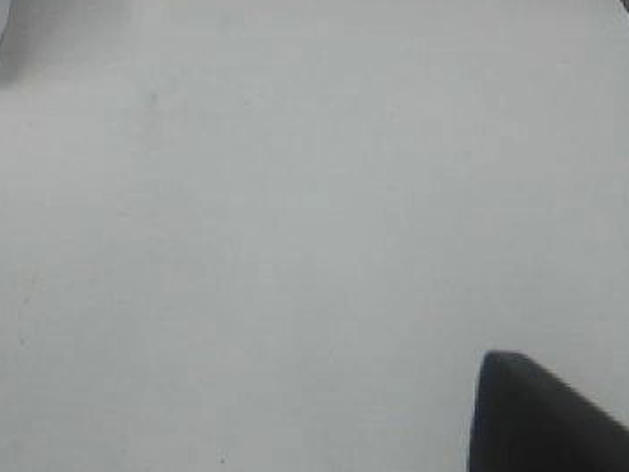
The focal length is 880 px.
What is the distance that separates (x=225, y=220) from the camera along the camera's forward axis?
463 mm

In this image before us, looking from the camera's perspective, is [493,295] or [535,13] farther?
[535,13]

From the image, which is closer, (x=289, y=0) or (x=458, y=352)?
(x=458, y=352)

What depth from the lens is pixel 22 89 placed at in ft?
1.707

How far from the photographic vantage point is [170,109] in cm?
51.5

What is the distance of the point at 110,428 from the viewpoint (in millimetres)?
387

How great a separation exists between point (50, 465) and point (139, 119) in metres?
0.212

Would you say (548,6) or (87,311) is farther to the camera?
(548,6)

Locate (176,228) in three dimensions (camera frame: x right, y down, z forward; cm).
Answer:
(-7.2, -0.4, 45.8)

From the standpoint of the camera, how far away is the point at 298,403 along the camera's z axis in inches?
15.73

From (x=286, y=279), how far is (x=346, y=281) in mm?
30

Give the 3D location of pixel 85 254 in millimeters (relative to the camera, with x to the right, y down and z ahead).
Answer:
(-116, 10, 444)

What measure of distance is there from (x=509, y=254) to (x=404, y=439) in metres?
0.118

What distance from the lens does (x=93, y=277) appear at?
1.430 ft

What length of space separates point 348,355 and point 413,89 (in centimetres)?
19.0

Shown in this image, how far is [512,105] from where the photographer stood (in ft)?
1.735

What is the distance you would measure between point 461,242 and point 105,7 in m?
0.286

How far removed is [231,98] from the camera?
52.3 centimetres

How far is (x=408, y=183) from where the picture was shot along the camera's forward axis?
486 millimetres

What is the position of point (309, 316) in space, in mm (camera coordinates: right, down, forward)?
(-3, 38, 428)

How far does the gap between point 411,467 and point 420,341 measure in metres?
0.062
